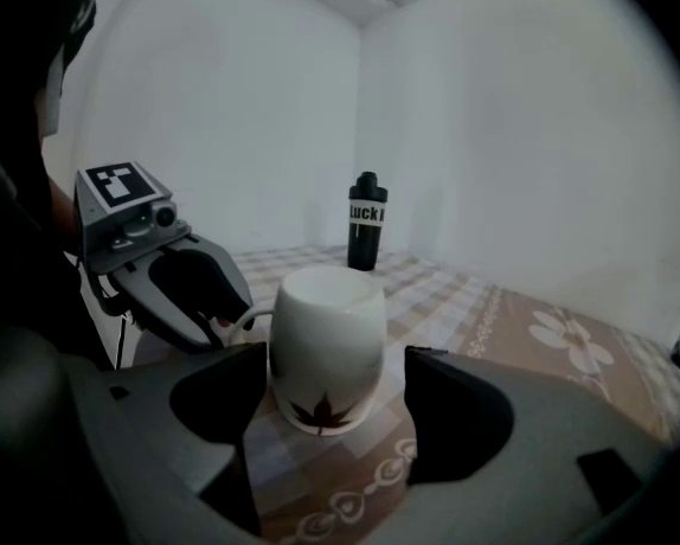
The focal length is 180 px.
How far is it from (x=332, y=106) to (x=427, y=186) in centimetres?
47.2

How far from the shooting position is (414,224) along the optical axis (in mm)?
544

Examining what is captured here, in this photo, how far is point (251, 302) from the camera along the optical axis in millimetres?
138

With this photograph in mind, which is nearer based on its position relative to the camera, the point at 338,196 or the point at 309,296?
the point at 309,296

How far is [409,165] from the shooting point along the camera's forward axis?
0.504 meters

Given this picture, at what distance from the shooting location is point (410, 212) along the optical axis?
0.545 metres

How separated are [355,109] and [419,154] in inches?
14.91

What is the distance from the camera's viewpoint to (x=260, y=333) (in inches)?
7.71

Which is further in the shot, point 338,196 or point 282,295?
point 338,196

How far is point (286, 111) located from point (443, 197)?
56.4 centimetres

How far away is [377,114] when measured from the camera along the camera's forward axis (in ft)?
1.736

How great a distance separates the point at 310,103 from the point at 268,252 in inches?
21.51

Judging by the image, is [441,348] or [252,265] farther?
[252,265]

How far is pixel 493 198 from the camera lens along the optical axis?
35.5cm

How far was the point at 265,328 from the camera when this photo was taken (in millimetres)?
205

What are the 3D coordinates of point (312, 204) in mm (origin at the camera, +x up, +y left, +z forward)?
(249, 101, 618)

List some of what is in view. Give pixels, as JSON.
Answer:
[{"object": "white cup", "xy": [327, 339]}]

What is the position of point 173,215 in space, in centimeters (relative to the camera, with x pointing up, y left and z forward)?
(4.9, 14.8, 11.8)
